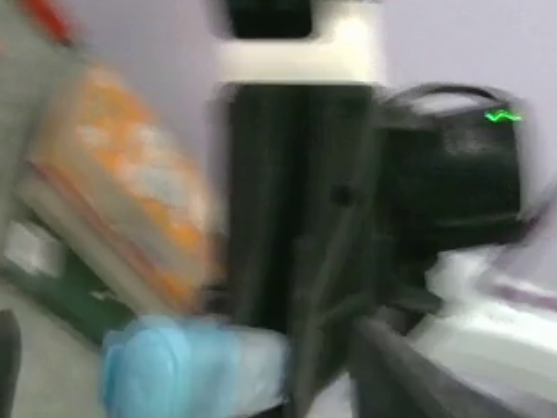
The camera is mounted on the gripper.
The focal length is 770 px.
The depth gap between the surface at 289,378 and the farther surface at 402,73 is 50.9 cm.
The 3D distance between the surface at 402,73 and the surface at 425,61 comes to 2.4 cm.
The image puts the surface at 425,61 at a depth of 73.3 cm.
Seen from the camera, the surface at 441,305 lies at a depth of 41.8 cm.
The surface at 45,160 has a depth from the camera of 59.4 cm.
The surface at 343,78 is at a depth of 29.3 cm.
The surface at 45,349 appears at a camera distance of 58.2 cm.
